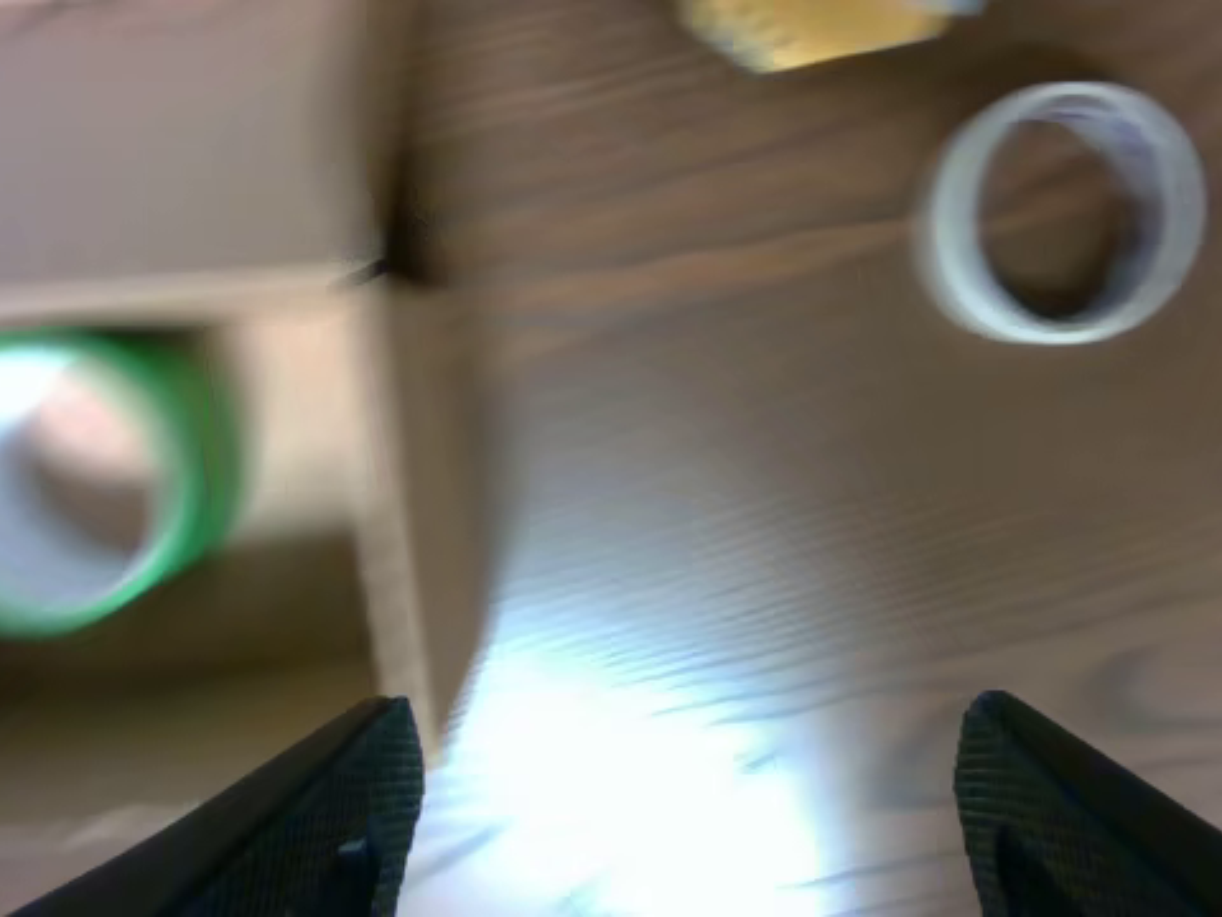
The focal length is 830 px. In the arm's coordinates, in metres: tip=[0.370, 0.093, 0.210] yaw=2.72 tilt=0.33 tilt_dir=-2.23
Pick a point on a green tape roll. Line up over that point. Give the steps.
Green tape roll: pixel (44, 485)
Spot straight below the gripper: (640, 482)
Offset right in the picture: about -0.217 m
Offset up in the picture: about -0.001 m
Picture right, in the arm's axes = (cos(yaw), sin(yaw)) = (cos(2.72), sin(2.72)) = (-0.912, 0.409)
Picture up, in the arm's axes = (-sin(yaw), cos(yaw)) = (-0.409, -0.912)
Move = offset right * picture right + offset up * picture up = -0.217 * (-0.912, 0.409) + (-0.001) * (-0.409, -0.912) = (0.198, -0.088) m
New position = tip + move = (0.370, 0.093) + (0.198, -0.088) = (0.568, 0.005) m
Distance to move = sqrt(0.198^2 + (-0.088)^2) = 0.217 m
Lined up to begin with (within 0.02 m)? 0.217 >= 0.02, so no
